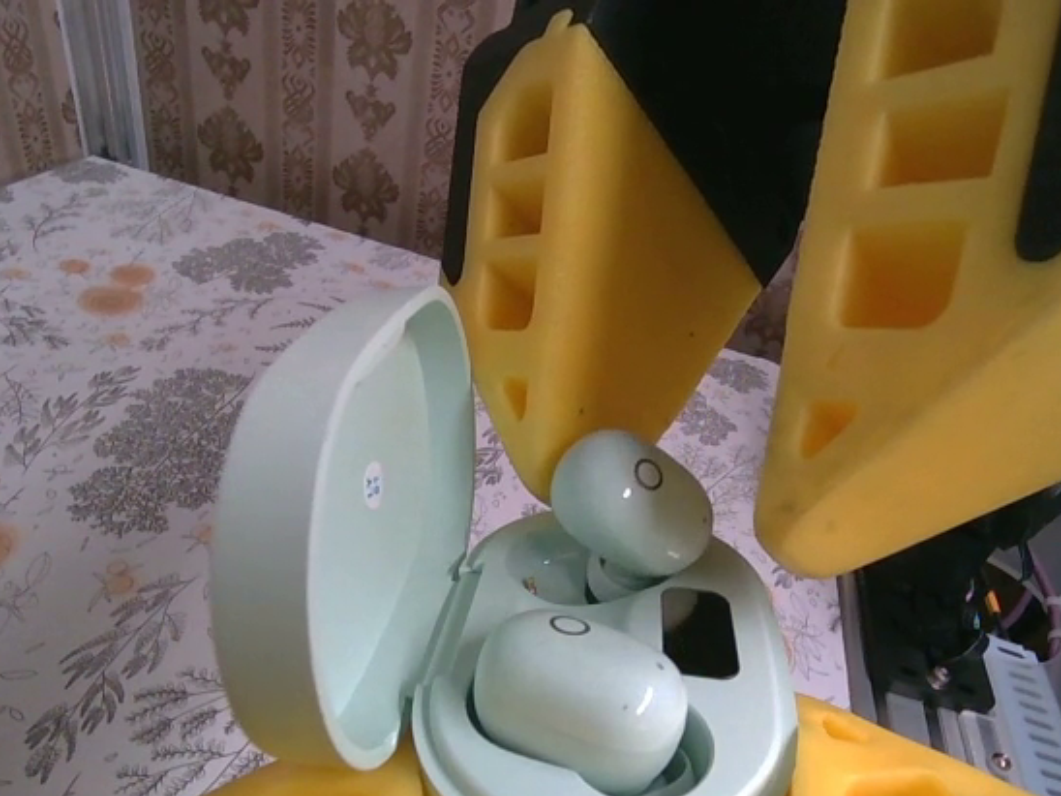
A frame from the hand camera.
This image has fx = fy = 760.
- Compared with the charging case at 357,611, is the seated earbud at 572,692 on the right or the left in the picture?
- Right
- So the gripper opens to 1 in. Is the seated earbud narrow enough for it? True or false?
- True
